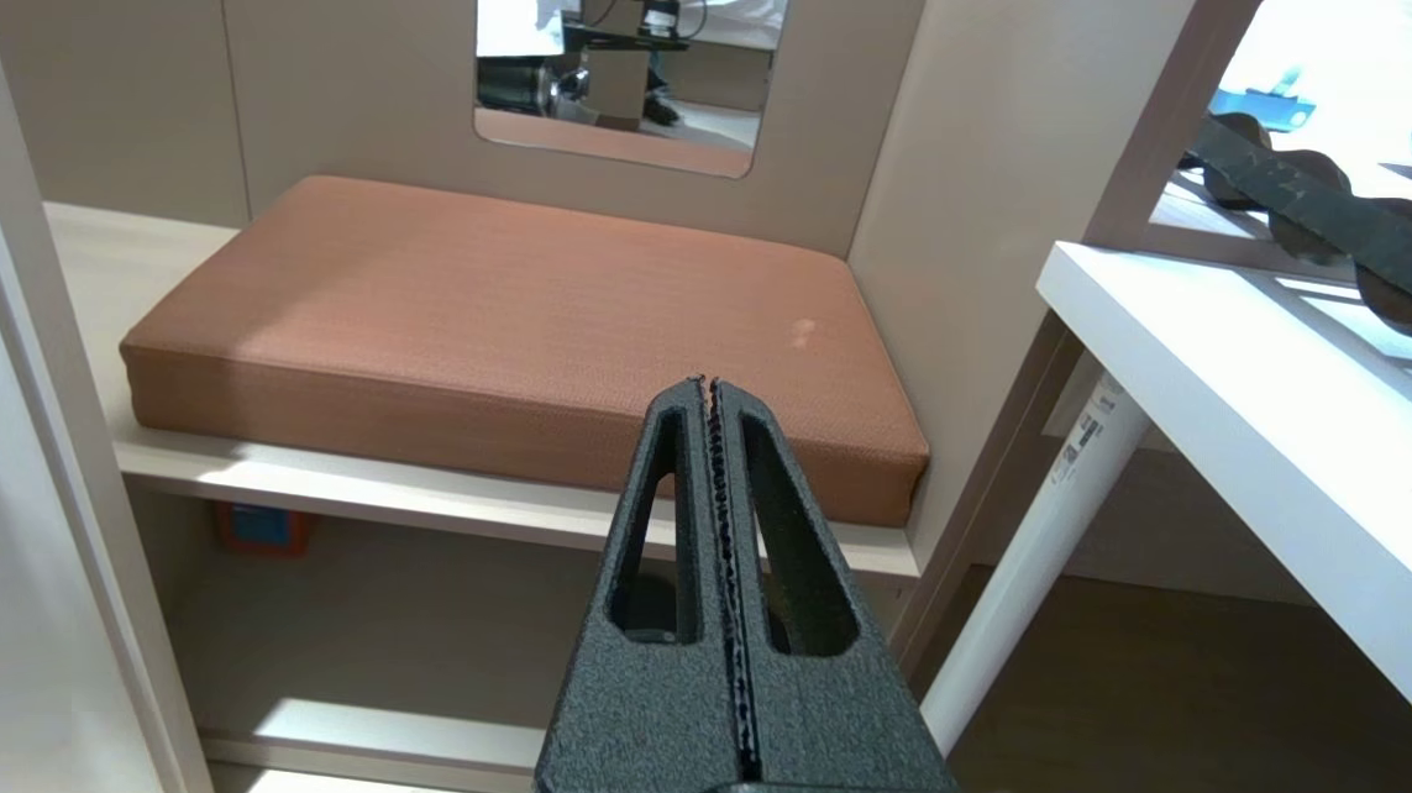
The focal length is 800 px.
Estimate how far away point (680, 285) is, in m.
0.864
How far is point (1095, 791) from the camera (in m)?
1.012
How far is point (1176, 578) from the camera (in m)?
1.298
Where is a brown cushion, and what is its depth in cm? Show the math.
Location: (526, 320)
Edge pixels: (170, 292), (904, 394)
Span in pixels = √((904 - 170)² + (394 - 292)²) = 741 px
Actual span ≈ 66.8 cm
Distance = focal length · actual span / span in pixels = 800 · 66.8 / 741 = 72.1 cm
